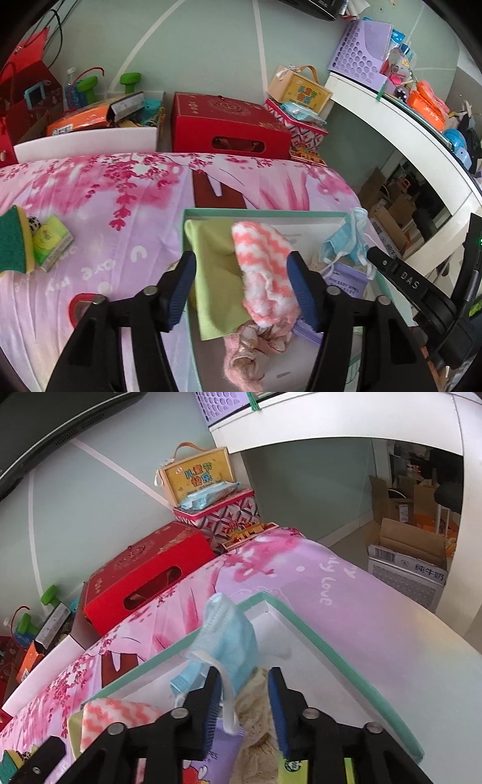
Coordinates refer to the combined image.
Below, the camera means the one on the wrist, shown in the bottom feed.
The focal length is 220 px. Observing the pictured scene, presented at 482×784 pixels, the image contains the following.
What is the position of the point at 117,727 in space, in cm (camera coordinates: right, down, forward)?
(-4.8, 5.1, 5.9)

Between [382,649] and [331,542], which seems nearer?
[382,649]

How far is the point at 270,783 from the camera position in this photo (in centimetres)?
10.8

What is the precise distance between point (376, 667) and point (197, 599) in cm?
26.7

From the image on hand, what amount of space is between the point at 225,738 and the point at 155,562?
0.423 m

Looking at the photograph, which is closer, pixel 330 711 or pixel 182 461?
pixel 330 711

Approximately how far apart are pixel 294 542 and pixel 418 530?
0.351 m

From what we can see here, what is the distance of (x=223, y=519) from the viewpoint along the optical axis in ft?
1.859

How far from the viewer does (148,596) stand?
0.457m

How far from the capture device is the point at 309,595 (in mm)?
266

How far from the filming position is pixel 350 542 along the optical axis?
1.177 meters

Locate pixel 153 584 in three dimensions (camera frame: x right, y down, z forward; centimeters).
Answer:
(-19.8, -1.3, 46.0)

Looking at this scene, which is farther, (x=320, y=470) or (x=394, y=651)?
(x=320, y=470)

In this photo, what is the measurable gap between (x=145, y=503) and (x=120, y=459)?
182 millimetres

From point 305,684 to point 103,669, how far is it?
1.010 feet

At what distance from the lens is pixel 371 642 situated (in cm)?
18.8

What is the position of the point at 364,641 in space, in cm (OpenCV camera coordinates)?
(12.9, 5.1, 19.2)

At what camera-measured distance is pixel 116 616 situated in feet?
1.400

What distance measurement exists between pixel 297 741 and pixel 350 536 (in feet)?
4.584

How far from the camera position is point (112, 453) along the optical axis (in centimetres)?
48.4

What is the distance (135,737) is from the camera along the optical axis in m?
0.060

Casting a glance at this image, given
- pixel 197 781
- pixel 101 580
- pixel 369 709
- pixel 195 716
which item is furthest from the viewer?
pixel 101 580

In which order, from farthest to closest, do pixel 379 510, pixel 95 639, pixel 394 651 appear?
pixel 379 510
pixel 95 639
pixel 394 651
